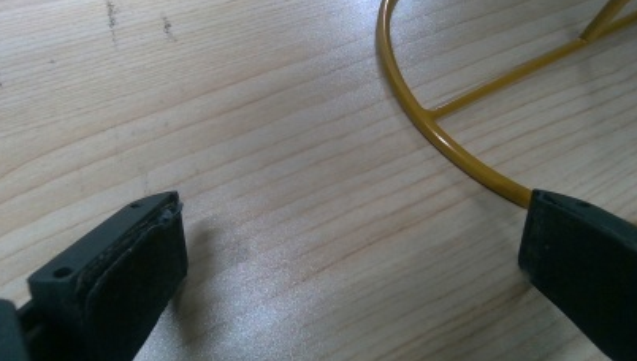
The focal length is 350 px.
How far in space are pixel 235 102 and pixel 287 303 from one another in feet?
0.27

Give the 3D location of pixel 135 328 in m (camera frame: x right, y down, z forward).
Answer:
(-0.038, 0.031, 0.070)

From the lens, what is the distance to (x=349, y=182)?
12.6cm

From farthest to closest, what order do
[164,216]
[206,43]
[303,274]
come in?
1. [206,43]
2. [303,274]
3. [164,216]

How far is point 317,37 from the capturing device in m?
0.16

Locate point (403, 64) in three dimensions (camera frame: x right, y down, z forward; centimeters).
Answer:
(3.7, -5.1, 15.0)

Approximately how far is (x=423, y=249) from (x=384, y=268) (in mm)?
15

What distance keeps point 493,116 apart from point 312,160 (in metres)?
0.07

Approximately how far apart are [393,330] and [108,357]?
0.08 metres

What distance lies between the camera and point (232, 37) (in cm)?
15.6

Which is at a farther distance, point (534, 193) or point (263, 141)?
point (263, 141)

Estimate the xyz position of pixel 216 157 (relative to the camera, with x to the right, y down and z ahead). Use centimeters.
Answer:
(-3.9, -0.9, 13.1)

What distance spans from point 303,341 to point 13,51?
0.579 feet

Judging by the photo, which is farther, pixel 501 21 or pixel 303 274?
pixel 501 21

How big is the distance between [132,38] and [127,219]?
118 millimetres

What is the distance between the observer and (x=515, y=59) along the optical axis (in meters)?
0.15

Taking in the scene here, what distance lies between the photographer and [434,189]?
0.412 feet

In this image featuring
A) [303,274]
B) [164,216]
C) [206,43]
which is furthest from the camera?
[206,43]

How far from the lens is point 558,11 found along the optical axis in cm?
16.4

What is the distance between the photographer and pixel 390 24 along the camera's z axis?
16.0 centimetres

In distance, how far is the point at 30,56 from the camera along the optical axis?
152 mm

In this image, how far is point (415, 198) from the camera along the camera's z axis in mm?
124

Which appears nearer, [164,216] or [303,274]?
[164,216]
